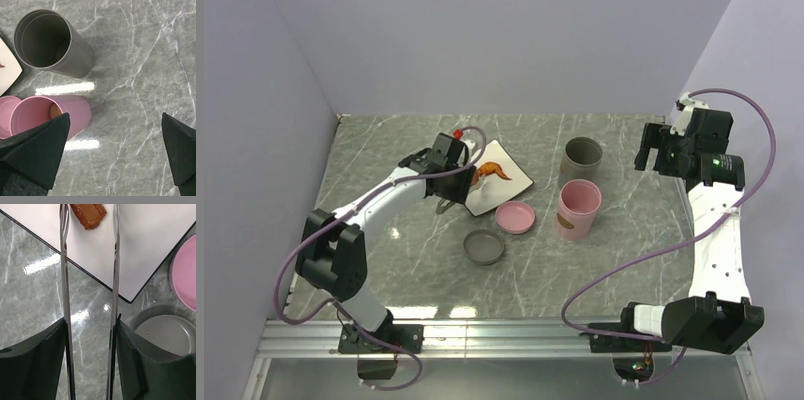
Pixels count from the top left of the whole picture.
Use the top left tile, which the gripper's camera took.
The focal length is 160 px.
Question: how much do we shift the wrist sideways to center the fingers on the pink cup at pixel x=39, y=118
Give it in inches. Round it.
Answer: left: 7

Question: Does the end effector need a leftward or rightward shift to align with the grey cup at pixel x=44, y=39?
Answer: left

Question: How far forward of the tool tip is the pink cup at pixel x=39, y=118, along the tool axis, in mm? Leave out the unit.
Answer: 112

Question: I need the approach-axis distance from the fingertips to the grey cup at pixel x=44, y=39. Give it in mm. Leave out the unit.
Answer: 232

